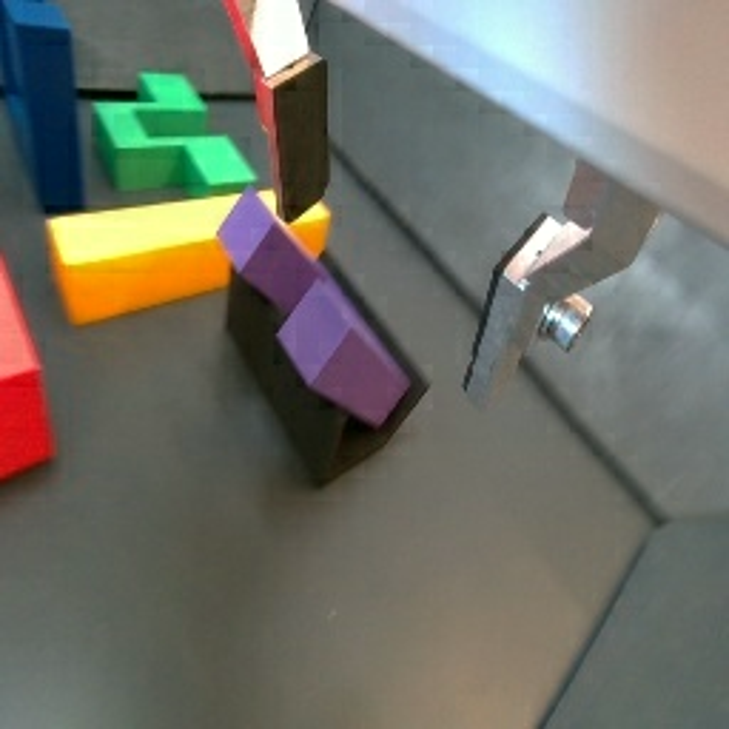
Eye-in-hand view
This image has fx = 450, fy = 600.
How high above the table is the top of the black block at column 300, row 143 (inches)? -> About 6.9 inches.
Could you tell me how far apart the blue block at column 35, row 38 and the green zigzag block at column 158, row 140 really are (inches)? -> About 4.2 inches.
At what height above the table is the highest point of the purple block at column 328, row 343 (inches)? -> About 3.7 inches.
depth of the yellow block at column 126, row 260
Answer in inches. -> About 11.1 inches.
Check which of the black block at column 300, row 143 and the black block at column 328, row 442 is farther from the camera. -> The black block at column 328, row 442.
